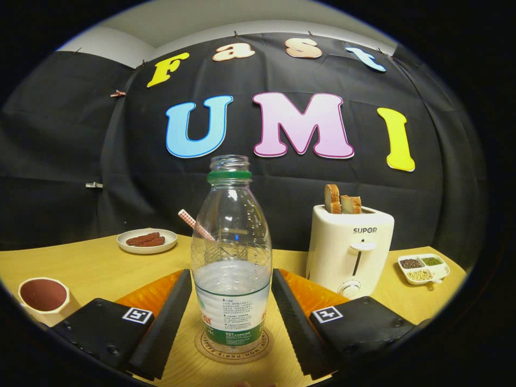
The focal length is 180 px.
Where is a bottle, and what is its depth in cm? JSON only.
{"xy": [232, 258], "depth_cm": 10.9}
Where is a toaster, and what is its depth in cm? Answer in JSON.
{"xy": [350, 249], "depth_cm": 19.3}
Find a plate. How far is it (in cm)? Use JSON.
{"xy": [149, 250], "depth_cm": 42.8}
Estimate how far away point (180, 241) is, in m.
0.54
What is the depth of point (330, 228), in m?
0.22
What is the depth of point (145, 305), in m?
0.08
